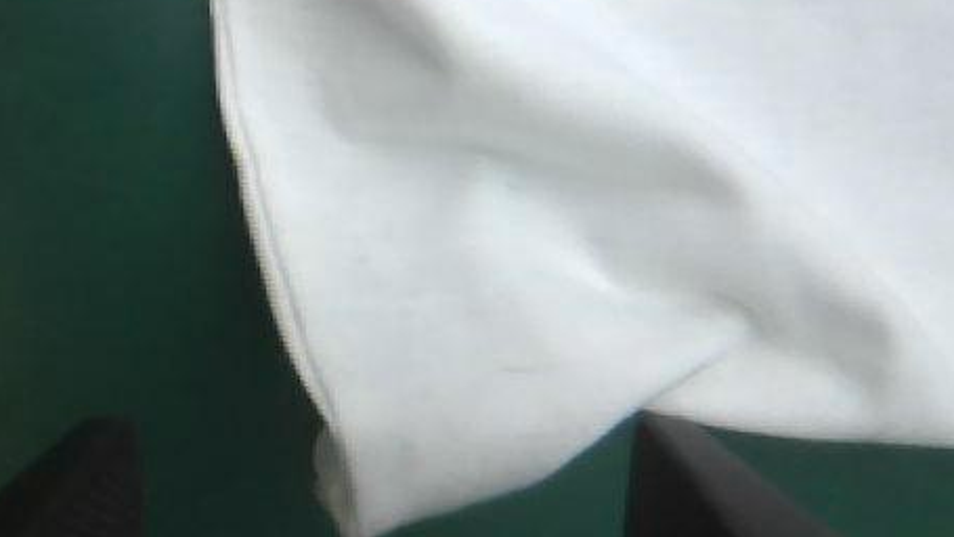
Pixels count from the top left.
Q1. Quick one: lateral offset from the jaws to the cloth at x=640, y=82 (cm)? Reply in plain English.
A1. The arm's lateral step to align the jaws with the cloth is 4.8 cm to the right.

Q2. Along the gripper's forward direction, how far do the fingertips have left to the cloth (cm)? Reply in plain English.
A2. Moving straight along its axis, the tool tip reaches the level of the cloth after 9.3 cm.

